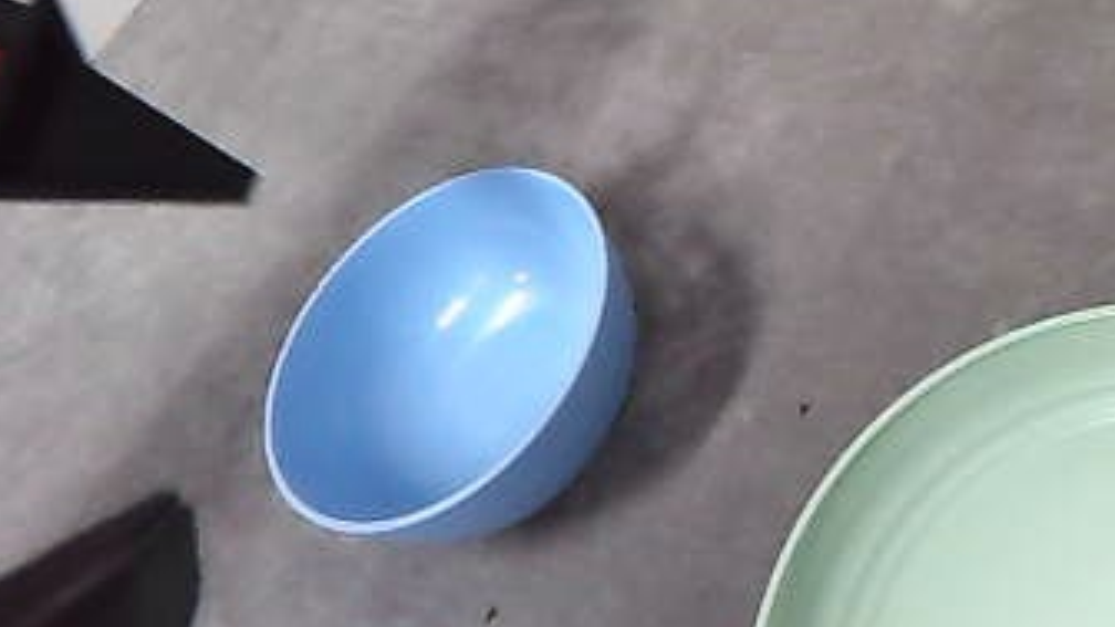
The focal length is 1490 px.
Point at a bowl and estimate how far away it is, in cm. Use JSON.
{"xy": [446, 383], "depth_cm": 53.6}
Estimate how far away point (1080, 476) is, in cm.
40.7
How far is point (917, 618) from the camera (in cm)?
40.4
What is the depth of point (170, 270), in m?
0.68
